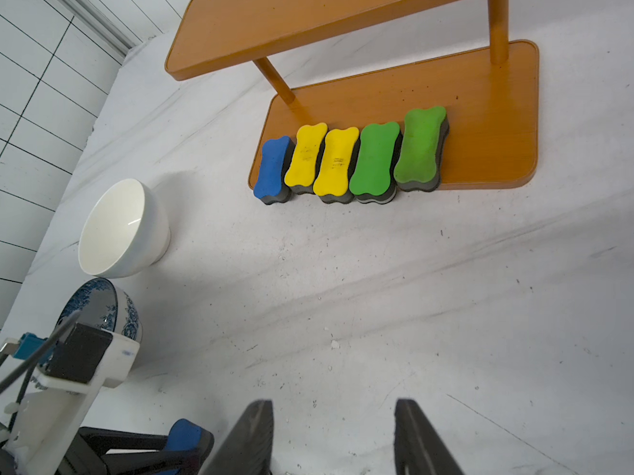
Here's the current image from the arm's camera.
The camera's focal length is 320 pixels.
how far left or right do the fingers have to go to be in line with the whiteboard erasers
Report lengths in m. Tell me briefly. 0.04m right to line up with the whiteboard erasers.
How far off is the white bowl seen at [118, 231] from the hand's fingertips? Report lengths in m. Tell me briefly. The fingertips are 0.44m from the white bowl.
Along the direction of approach, how far does the whiteboard erasers lie ahead of the tips? Report lengths in m. Tell me briefly. 0.23m or so.
